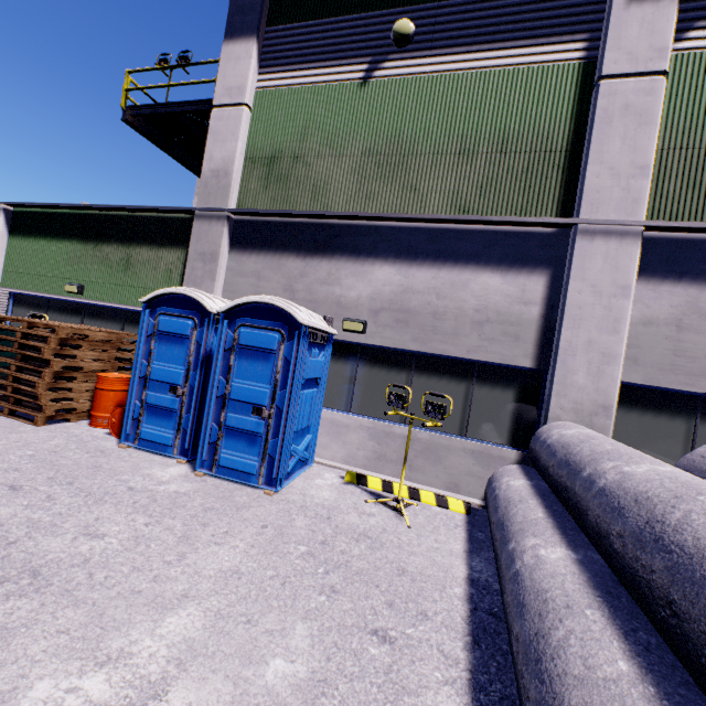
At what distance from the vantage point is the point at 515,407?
6.40 m

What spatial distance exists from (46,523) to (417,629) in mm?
3917

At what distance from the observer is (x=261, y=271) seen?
26.2 feet

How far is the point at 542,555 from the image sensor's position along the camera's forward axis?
9.71ft

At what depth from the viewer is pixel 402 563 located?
4.07 m

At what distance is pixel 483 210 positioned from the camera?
6.63 meters

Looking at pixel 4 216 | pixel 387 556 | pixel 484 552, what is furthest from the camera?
pixel 4 216

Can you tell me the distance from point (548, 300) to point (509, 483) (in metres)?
3.29

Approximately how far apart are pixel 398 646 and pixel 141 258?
978 cm

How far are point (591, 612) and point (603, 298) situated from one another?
5117mm

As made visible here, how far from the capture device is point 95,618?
2672 mm

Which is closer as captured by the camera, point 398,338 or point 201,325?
point 201,325

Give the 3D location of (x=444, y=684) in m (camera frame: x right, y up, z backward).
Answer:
(0.67, -2.43, -2.58)

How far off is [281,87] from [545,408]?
8823mm

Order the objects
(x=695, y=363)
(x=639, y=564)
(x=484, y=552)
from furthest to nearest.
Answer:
(x=695, y=363)
(x=484, y=552)
(x=639, y=564)

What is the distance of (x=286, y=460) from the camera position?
548cm

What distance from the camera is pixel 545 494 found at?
432 centimetres

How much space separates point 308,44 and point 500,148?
5.07 m

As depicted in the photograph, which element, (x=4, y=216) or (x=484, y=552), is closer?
(x=484, y=552)

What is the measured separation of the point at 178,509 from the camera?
4.48 meters

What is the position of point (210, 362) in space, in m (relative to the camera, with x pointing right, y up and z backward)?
(-2.52, -0.17, -6.22)

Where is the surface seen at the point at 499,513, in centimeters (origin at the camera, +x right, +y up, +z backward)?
(179, -197, -432)

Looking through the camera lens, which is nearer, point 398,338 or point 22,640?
point 22,640
